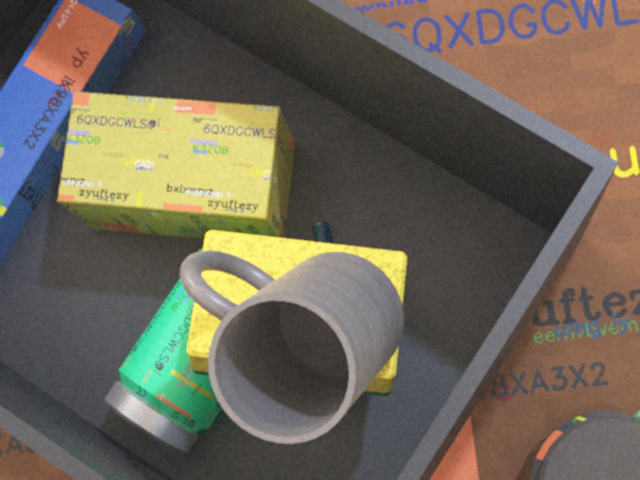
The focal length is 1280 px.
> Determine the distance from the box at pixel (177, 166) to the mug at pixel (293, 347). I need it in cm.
13.3 centimetres
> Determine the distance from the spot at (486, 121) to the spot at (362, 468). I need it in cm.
22.9 centimetres
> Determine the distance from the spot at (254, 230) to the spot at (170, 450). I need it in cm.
14.1 centimetres
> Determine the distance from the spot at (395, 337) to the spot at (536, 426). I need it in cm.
16.4 centimetres
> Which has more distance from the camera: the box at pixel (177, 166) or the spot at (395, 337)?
The box at pixel (177, 166)
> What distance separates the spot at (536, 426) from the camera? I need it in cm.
73.9 centimetres
